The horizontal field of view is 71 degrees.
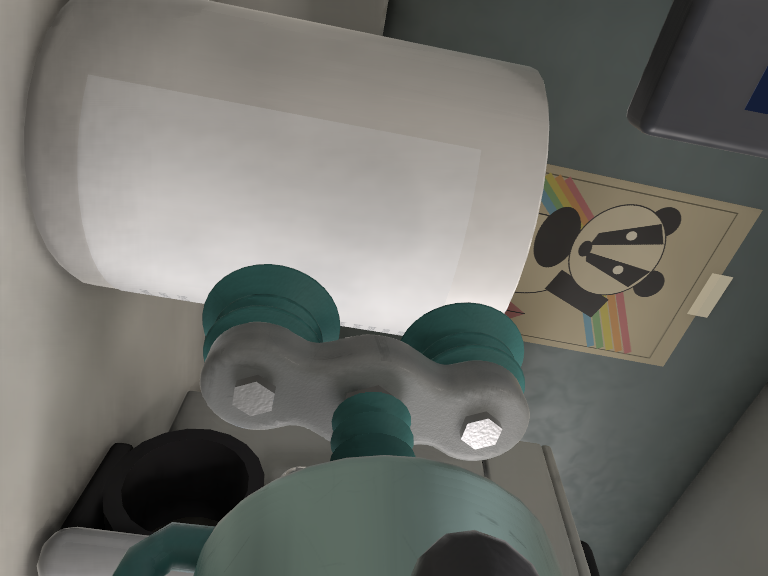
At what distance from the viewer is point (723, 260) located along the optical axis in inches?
16.37

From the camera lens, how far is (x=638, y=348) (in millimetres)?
463

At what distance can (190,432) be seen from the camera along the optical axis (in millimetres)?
296

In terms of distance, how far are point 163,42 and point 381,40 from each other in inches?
2.94

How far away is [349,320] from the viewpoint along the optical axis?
0.686ft

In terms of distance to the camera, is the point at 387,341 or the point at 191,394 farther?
the point at 191,394

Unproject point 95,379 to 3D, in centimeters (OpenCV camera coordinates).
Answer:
(-13.4, 4.3, 24.9)

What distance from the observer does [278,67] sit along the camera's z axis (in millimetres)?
173

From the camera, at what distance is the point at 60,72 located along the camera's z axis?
6.46 inches

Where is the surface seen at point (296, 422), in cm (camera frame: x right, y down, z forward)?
(-1.8, 2.8, 11.2)

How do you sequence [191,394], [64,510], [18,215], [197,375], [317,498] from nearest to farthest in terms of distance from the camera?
[317,498] < [18,215] < [64,510] < [191,394] < [197,375]

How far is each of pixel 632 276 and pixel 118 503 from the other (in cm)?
38.3

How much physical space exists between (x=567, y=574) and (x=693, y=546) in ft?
0.92

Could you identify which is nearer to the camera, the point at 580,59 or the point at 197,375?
the point at 580,59

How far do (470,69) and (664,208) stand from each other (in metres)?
0.27

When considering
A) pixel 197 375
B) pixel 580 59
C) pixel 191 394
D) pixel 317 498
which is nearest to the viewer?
pixel 317 498

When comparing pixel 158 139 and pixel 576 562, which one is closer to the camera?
pixel 158 139

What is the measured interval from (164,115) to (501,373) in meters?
0.13

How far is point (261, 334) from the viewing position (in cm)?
10.6

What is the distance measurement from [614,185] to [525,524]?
14.44 inches

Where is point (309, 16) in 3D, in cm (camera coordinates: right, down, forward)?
(-4.4, -16.0, 31.4)

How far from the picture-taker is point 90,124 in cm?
16.4

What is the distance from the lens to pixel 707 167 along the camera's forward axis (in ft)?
1.24
